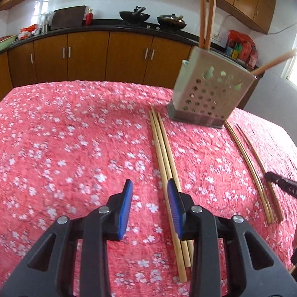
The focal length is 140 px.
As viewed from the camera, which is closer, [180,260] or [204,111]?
[180,260]

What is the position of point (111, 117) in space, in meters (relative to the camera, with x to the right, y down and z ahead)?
(-0.062, -0.052, 0.227)

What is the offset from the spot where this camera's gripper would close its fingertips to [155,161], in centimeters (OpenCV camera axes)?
(0.8, -1.8, 5.7)

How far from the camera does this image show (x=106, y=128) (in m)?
0.209

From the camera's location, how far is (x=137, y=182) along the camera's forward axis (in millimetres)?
161

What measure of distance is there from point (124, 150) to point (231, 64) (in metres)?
0.212

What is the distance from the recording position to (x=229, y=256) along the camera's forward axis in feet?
0.161

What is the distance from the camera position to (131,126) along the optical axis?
0.732 ft

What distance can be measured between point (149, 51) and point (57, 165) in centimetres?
126.2

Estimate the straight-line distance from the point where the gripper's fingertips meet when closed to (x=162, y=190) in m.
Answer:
0.036

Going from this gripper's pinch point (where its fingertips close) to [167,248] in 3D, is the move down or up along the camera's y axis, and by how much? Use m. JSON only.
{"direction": "down", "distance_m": 0.067}

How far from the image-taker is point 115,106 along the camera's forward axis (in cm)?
25.1

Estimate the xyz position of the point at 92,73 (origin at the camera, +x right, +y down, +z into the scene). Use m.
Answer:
(-0.524, -0.698, 1.113)

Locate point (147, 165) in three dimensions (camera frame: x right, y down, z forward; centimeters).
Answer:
(-0.1, 2.2, 18.0)

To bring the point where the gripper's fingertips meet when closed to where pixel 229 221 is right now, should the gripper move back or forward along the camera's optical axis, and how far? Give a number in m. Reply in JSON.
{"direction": "back", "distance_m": 0.065}

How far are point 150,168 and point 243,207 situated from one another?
153 mm

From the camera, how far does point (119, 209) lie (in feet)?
0.257

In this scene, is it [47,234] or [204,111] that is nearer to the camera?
[47,234]

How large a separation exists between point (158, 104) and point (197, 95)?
9.0cm

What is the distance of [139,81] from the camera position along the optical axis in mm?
1271

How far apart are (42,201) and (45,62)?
142.4 cm

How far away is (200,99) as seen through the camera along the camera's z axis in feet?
0.738

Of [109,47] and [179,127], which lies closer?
[179,127]

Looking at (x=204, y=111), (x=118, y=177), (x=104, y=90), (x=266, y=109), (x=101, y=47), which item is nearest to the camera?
(x=118, y=177)

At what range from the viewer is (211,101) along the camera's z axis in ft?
0.746

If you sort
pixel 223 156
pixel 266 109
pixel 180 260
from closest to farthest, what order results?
pixel 180 260, pixel 223 156, pixel 266 109

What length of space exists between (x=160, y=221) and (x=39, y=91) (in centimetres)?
37.0
